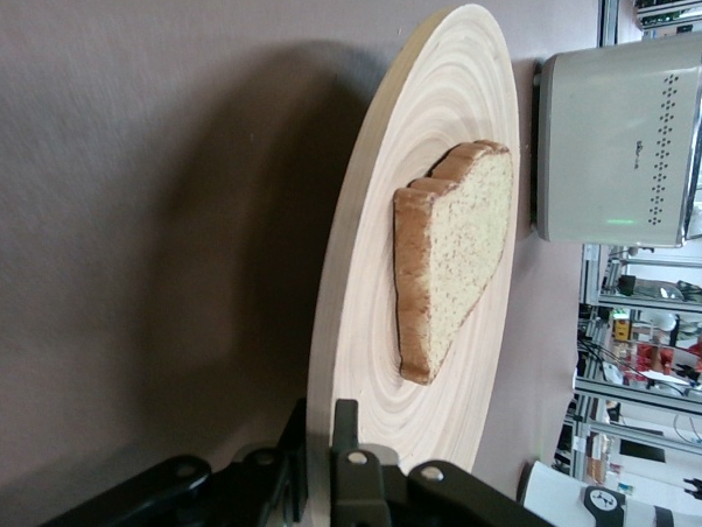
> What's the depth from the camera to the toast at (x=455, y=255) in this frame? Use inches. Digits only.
9.5
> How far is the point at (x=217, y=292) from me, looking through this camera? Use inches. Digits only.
6.4
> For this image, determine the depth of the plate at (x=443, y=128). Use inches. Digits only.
9.7
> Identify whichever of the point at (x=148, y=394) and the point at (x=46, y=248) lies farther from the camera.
point at (x=148, y=394)
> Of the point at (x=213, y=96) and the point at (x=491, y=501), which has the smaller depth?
point at (x=491, y=501)
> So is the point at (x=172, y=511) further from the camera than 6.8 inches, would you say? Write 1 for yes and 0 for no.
0
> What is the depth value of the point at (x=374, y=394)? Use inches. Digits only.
8.9
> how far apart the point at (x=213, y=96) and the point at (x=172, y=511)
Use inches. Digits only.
5.0
